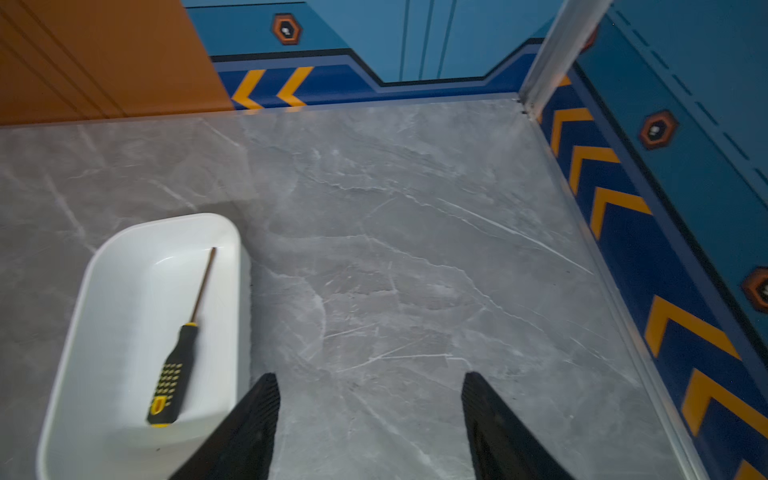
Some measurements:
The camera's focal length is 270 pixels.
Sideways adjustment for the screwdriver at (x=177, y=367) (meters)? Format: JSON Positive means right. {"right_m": -0.212}
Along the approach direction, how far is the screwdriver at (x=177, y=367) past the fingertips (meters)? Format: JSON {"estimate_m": 0.139}
